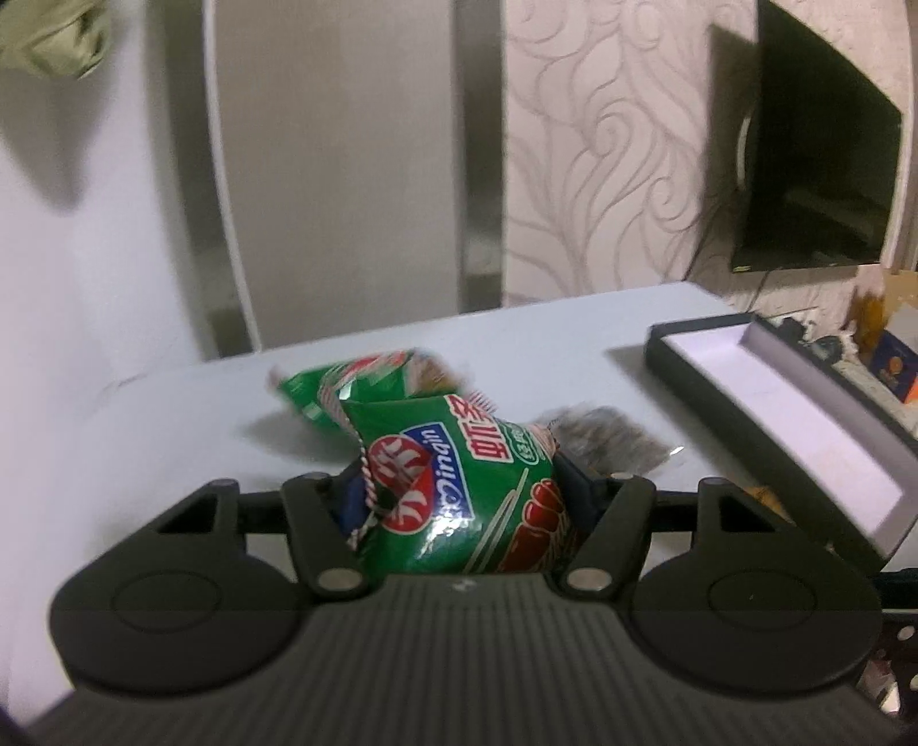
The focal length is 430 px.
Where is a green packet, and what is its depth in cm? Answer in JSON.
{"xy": [466, 480], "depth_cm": 10.3}
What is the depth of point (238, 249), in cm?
44.3
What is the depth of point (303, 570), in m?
0.06
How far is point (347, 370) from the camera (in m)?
0.26
